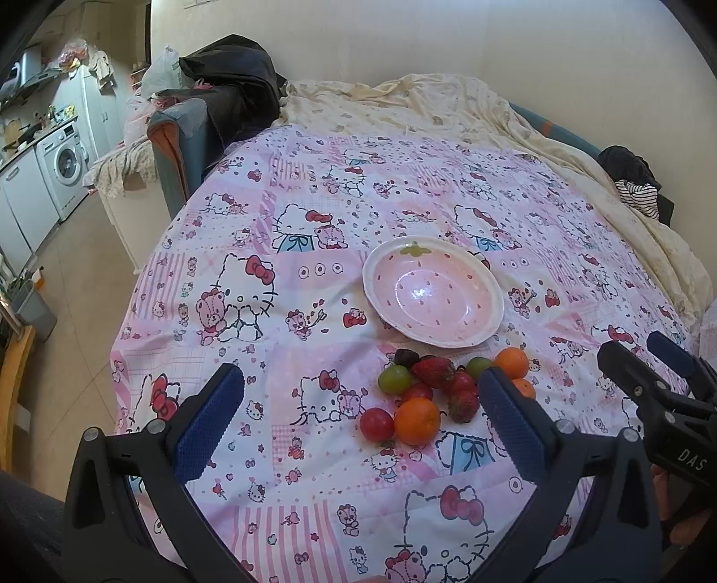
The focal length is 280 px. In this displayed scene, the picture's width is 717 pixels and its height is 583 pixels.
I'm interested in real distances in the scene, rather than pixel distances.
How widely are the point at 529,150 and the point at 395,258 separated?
0.993 meters

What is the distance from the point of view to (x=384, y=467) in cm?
19.5

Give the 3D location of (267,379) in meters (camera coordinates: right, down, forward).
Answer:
(-0.091, 0.089, 0.248)

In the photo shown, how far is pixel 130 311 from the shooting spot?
0.261m

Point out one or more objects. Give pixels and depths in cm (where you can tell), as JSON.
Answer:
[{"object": "washing machine", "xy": [62, 160]}, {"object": "pink strawberry-pattern plate", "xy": [489, 291], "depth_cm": 37.1}, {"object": "dark grape", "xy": [405, 357], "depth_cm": 28.2}]

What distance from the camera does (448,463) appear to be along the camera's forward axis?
7.85 inches

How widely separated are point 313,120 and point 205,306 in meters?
0.907

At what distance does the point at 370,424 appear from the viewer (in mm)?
224

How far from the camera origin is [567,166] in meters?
0.766

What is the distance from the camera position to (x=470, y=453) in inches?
8.22

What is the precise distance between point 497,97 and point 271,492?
1765mm

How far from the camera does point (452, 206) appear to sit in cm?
52.4

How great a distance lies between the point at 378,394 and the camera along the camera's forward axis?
26.4 cm

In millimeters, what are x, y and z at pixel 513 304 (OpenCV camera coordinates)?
(233, 25, 374)

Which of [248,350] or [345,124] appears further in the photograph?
[345,124]

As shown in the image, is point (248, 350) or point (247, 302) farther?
point (247, 302)

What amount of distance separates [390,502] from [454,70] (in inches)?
77.22

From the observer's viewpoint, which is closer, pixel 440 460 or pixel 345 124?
pixel 440 460
